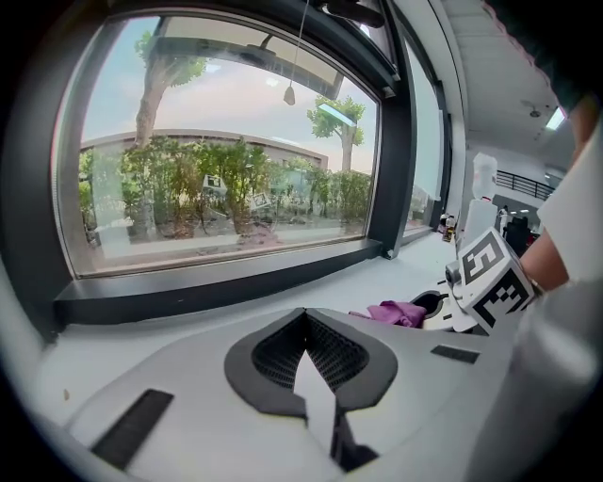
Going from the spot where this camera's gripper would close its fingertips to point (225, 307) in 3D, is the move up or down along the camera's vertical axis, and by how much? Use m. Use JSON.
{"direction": "down", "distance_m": 0.062}

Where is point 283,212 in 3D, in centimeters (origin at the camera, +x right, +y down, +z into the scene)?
(-4.8, -6.8, 33.8)

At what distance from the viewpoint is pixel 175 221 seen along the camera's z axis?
0.701 feet

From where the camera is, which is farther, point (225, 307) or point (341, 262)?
point (341, 262)

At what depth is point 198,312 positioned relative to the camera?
18.9cm

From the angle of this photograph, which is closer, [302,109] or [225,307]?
[225,307]

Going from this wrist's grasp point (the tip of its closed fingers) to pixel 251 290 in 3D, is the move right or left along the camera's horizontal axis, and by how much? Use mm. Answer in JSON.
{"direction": "left", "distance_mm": 100}

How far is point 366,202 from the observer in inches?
20.52

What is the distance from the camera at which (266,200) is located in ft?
1.006

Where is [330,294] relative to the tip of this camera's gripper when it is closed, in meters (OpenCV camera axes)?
(0.050, 0.061, 0.177)

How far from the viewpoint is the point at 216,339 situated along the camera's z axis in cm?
6.0

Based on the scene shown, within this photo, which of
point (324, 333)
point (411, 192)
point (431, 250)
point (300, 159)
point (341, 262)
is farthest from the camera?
point (431, 250)

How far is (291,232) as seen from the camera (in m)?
0.368

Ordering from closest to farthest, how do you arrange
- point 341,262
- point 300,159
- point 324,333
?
point 324,333 < point 300,159 < point 341,262

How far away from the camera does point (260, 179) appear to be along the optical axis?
28.5cm

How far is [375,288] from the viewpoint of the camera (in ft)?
1.042

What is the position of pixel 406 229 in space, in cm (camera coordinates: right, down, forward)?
(73.5, -7.9, 88.0)

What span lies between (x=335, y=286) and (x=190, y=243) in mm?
322

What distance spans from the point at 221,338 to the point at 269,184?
0.978 ft

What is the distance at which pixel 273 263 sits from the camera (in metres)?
0.282

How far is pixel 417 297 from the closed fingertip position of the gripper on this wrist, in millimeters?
195

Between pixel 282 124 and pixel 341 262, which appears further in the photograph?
pixel 341 262

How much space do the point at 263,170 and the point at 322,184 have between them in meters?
0.173

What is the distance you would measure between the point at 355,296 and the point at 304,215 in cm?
23.6

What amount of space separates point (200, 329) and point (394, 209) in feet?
1.976

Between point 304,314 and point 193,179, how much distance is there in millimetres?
287

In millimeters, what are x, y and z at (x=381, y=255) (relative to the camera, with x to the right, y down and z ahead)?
(299, 59, 504)
